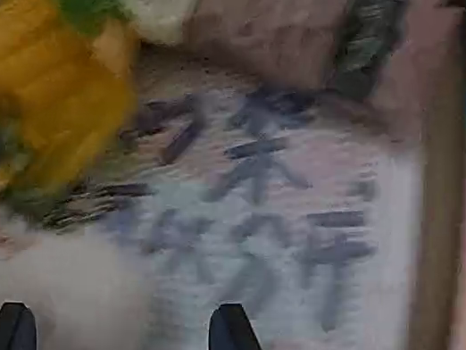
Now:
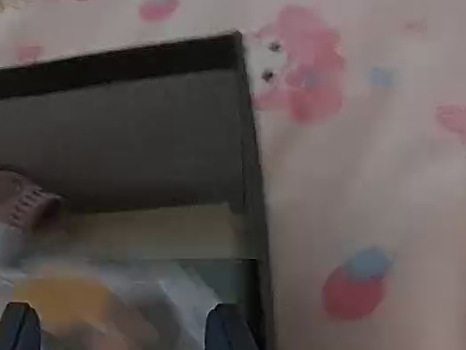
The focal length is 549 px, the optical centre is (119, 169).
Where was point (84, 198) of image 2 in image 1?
out of view
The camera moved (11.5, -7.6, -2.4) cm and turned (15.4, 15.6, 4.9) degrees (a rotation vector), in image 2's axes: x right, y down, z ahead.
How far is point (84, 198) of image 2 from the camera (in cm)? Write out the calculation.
Same point in image 1: out of view, so can't triangulate
Depth by eye ~ 24.5 cm
